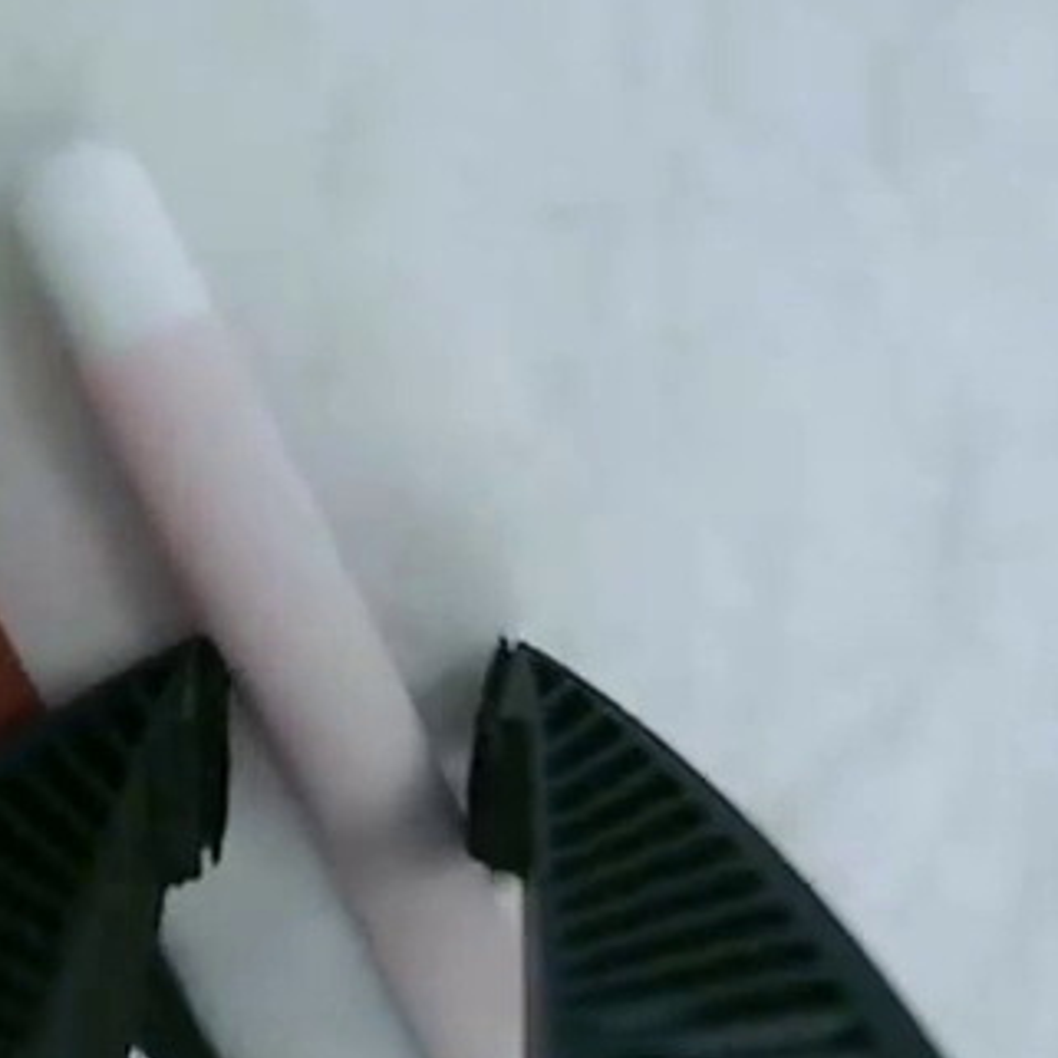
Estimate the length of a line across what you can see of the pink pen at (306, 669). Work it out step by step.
Real size ≈ 1.4 cm
Endpoints: (245, 700), (380, 632)
Size in the image = sqrt((380 - 245)^2 + (700 - 632)^2) = 151 px
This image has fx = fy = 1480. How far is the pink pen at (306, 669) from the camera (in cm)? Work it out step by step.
Depth = focal length * real size / size in the image = 1480 * 1.4 / 151 = 13.7 cm
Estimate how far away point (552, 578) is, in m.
0.137
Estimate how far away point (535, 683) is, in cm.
12.6
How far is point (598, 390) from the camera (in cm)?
13.5
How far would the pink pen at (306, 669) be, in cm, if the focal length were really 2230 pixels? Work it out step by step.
Depth = focal length * real size / size in the image = 2230 * 1.4 / 151 = 20.7 cm
